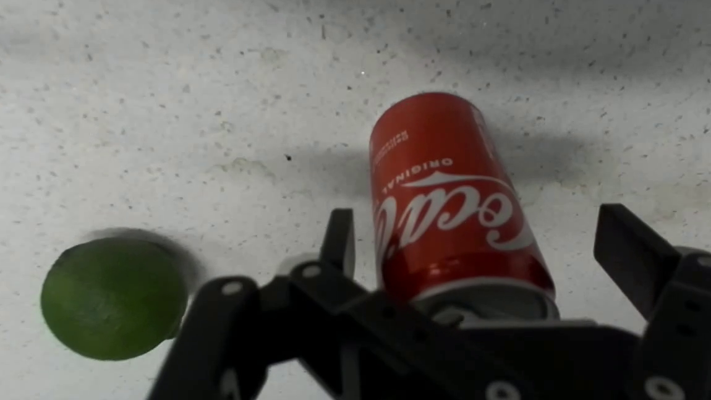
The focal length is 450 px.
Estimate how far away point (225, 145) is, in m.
0.209
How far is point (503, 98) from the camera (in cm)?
20.2
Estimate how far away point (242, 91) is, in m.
0.191
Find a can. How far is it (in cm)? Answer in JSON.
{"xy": [461, 264], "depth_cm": 13.4}
